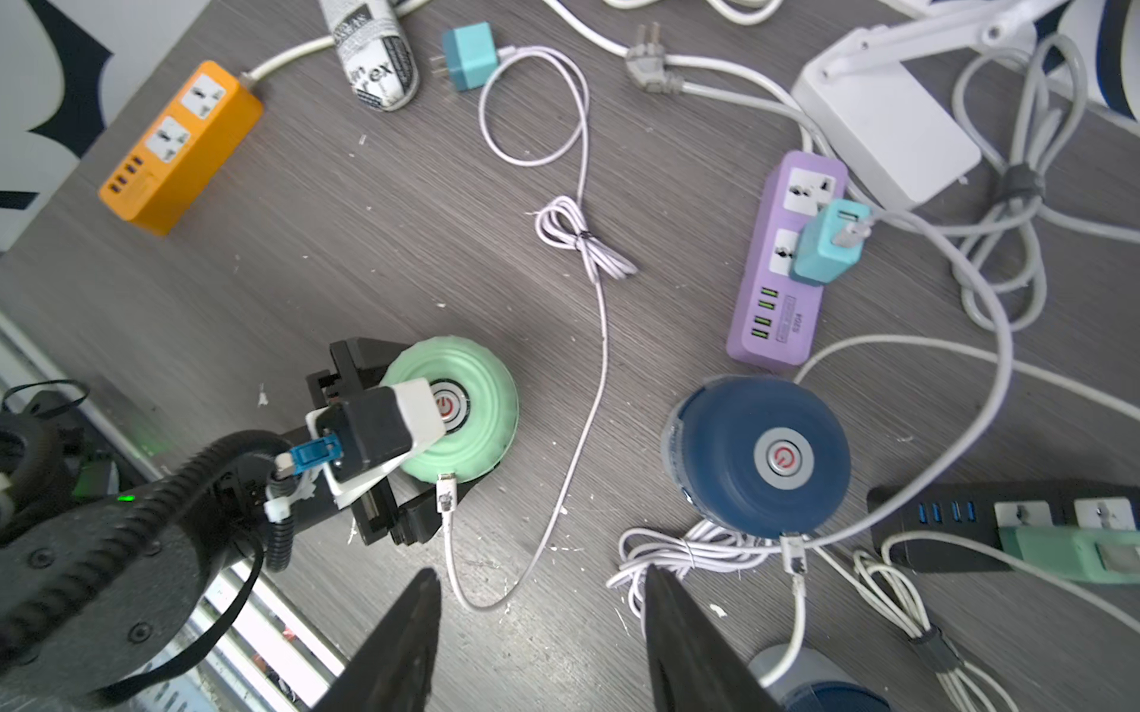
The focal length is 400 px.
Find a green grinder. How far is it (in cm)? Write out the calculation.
Position in the image: (481, 381)
Edge pixels: (433, 337), (474, 479)
Size in pixels = sqrt((474 - 433)**2 + (479 - 337)**2) = 148 px
True size ~ 8.1 cm
Distance from the camera = focal length * true size / size in pixels = 400 * 8.1 / 148 = 21.9 cm
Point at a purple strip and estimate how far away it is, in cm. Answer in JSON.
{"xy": [780, 264], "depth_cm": 30.4}
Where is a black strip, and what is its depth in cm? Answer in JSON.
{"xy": [987, 524], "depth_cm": 26.8}
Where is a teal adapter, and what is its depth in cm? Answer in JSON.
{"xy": [830, 244], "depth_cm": 25.9}
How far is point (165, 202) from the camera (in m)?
0.377
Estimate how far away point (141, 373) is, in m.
0.377
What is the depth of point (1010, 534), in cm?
26.2
